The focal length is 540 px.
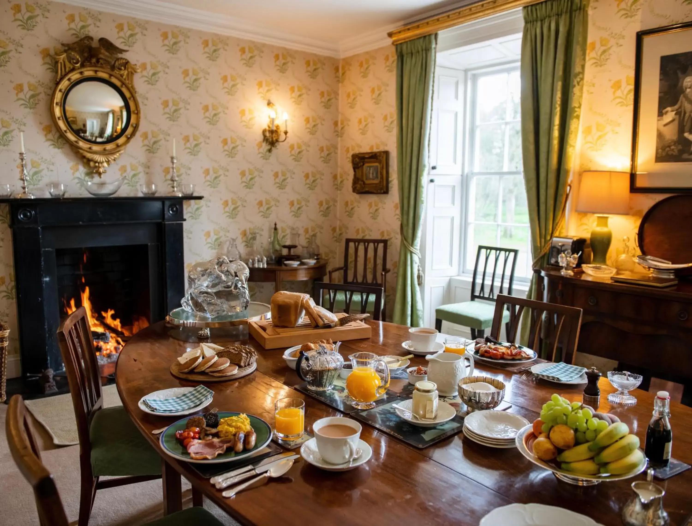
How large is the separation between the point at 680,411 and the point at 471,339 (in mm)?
2785

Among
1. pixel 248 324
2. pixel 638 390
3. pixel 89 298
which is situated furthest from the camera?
pixel 89 298

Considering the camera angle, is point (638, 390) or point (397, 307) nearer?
point (638, 390)

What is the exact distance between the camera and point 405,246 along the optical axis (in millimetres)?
4660

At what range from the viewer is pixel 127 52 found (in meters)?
4.07

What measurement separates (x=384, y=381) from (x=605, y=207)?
7.16 ft

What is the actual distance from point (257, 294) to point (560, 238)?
2.68 m

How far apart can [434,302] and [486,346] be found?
8.96ft

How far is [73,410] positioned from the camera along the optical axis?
136 inches

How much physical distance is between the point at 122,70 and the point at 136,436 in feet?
10.0

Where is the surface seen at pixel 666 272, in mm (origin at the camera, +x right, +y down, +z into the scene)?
(1773, 50, 2982)

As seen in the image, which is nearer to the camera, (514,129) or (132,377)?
(132,377)

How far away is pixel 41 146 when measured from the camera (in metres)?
3.81

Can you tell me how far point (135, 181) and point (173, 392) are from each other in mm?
2905

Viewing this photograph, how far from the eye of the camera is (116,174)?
412cm

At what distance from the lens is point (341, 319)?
242cm

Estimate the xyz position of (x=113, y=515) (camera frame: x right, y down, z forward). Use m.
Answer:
(-1.02, 1.10, 2.35)

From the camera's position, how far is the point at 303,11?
427 centimetres

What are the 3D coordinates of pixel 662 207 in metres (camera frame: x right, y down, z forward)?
(1.87, -0.33, 3.19)

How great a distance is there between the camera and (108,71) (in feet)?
13.0

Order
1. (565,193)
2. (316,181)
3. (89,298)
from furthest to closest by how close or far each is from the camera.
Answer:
(316,181) > (89,298) > (565,193)

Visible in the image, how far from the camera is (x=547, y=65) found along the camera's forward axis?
11.5 ft

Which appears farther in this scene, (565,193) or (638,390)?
(565,193)
